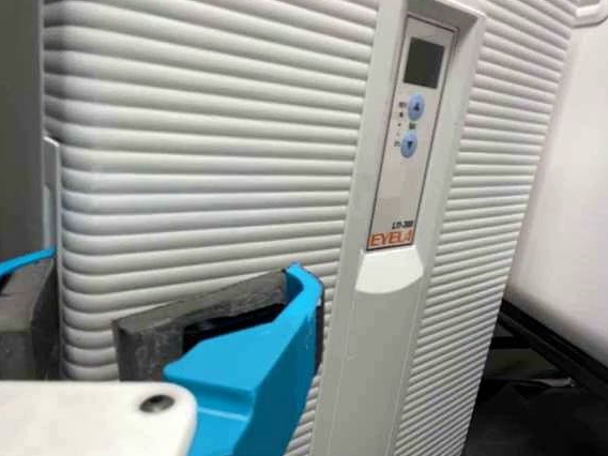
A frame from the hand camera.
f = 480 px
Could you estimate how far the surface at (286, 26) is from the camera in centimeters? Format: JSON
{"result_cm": 18.1}
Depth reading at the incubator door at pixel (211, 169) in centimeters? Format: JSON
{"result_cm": 18.0}
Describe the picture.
A blue gripper with dark grey pads is in front of a ribbed, pale EYELA appliance with a small control panel that has a dark display and two blue arrow buttons.
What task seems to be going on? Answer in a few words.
Approaching a lab appliance
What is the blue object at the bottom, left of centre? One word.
Gripper
